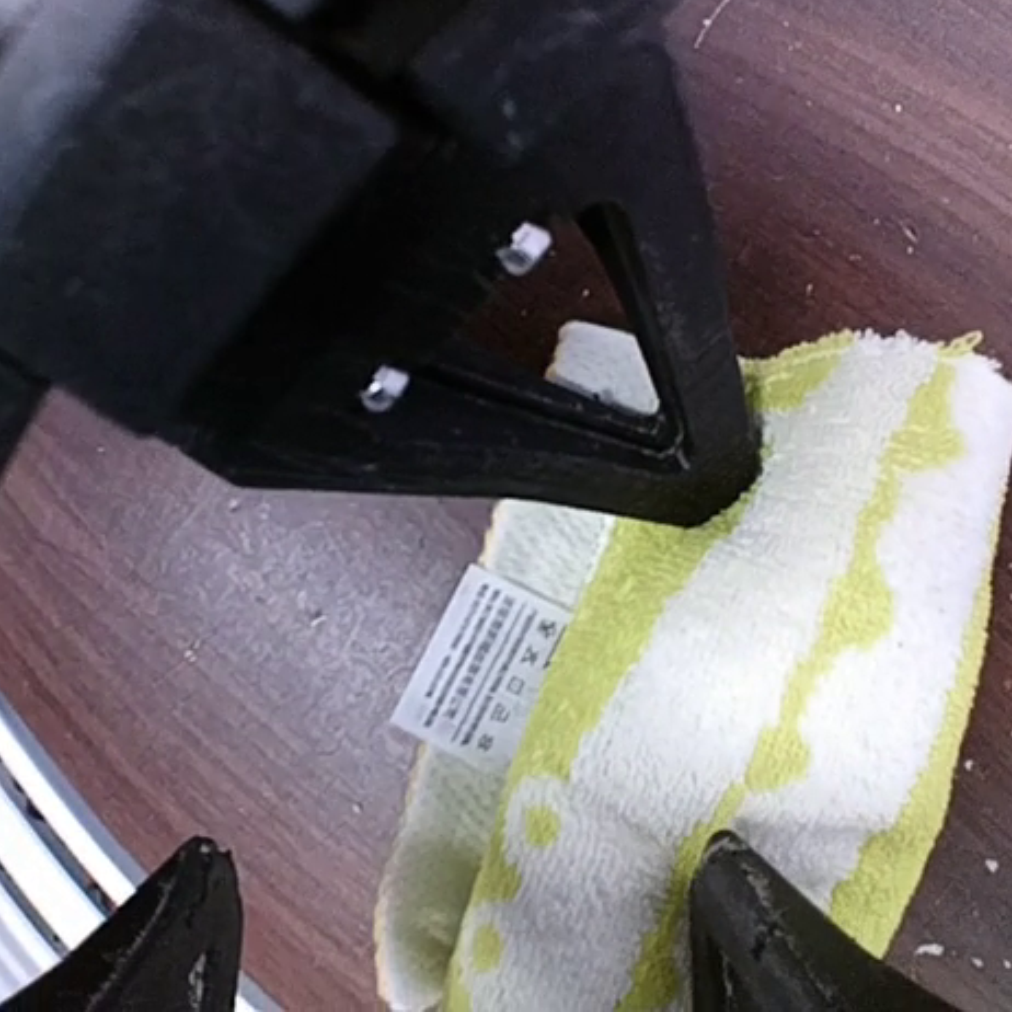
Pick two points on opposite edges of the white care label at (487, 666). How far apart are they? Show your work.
Physical size ≈ 3.0 cm
Opposite edges: (445, 752), (526, 589)
Size in pixels = √((526 − 445)² + (752 − 589)²) = 182 px
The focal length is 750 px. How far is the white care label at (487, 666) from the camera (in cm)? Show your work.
Depth = focal length × physical size ÷ size in pixels = 750 × 3.0 ÷ 182 = 12.4 cm
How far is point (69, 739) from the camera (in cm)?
16.7
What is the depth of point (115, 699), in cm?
16.3
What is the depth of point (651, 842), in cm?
9.1
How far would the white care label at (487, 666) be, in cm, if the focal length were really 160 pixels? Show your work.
Depth = focal length × physical size ÷ size in pixels = 160 × 3.0 ÷ 182 = 2.6 cm
